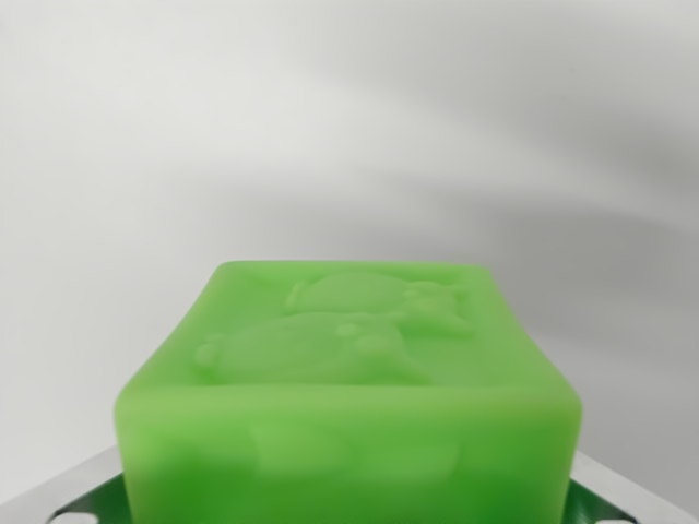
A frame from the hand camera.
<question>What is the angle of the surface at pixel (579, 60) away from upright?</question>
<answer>About 90°</answer>
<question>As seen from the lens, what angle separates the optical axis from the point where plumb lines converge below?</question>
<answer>About 16°</answer>
